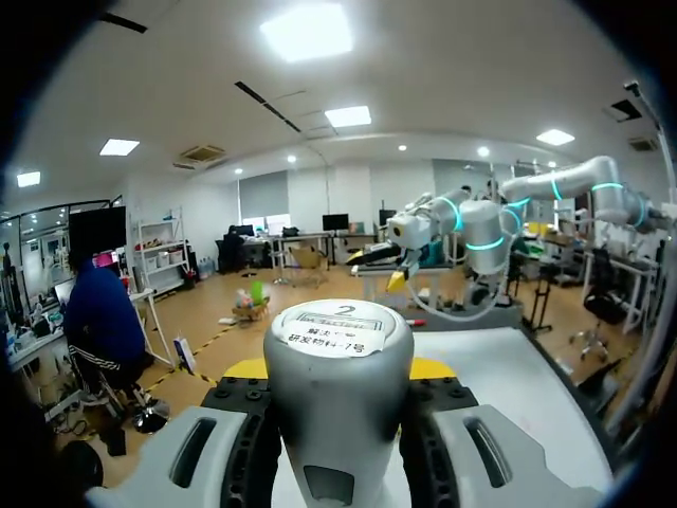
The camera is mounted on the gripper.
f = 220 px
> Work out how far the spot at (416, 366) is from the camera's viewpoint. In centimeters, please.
Roughly 8.8 centimeters from the viewpoint.
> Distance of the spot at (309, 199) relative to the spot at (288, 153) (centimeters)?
Looks like 132.7 centimeters.
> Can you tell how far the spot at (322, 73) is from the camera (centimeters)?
Looks like 167.5 centimeters.
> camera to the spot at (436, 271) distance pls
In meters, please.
Approximately 1.487 meters.
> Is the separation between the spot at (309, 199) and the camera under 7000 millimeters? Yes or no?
Yes
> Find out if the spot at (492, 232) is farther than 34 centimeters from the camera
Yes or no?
Yes
